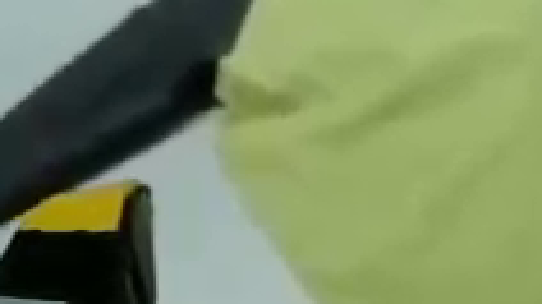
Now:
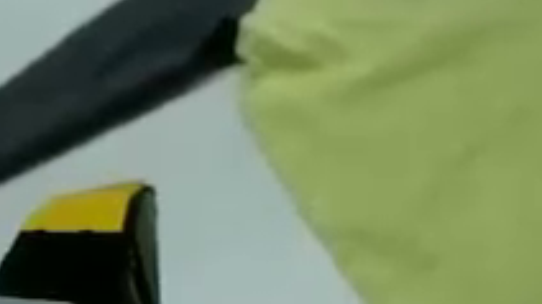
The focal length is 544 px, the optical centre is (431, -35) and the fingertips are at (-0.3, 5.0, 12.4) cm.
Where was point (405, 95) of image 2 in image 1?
[387, 135]
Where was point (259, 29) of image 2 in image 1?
[238, 70]
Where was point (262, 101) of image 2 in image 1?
[242, 146]
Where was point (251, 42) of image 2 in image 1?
[230, 84]
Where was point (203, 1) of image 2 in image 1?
[183, 40]
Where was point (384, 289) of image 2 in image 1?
out of view
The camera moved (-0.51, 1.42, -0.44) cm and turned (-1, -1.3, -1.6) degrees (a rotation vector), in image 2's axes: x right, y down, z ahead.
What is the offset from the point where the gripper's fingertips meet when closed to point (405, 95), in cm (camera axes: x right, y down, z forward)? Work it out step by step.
Match in image 1: (387, 135)
Lens distortion: too large to triangulate
Estimated depth ≈ 27.4 cm
Right of the camera ≈ -1.4 cm
Down from the camera ≈ 6.7 cm
From the fingertips = (right, down, depth) - fingertips = (-1.4, 6.7, 27.4) - (-0.3, 5.0, 12.4) = (-1.1, 1.7, 15.0) cm
Is that point where the fingertips would close? no
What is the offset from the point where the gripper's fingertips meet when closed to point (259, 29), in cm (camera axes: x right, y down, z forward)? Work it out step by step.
Match in image 1: (238, 70)
Lens distortion: too large to triangulate
Estimated depth ≈ 29.9 cm
Right of the camera ≈ -9.9 cm
Down from the camera ≈ 3.7 cm
From the fingertips = (right, down, depth) - fingertips = (-9.9, 3.7, 29.9) - (-0.3, 5.0, 12.4) = (-9.6, -1.3, 17.5) cm
Is that point where the fingertips would close? no
